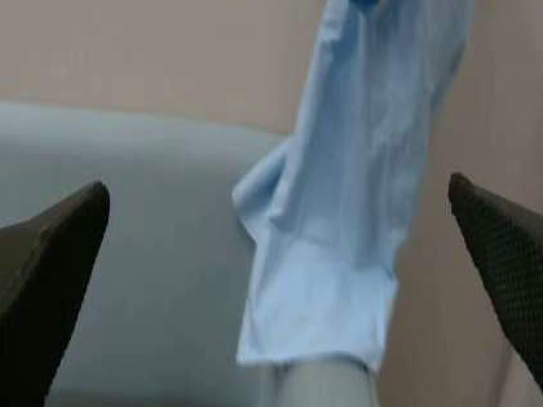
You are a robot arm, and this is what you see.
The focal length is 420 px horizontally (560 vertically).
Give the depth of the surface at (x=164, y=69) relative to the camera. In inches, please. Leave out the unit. 26.0
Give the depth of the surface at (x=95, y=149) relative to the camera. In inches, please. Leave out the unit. 25.6
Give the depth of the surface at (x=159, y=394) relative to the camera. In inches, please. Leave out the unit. 28.1
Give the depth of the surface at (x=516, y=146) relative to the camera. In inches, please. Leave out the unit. 28.8
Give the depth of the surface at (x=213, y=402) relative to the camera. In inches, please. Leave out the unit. 28.7
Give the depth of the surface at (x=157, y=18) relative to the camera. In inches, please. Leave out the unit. 25.5
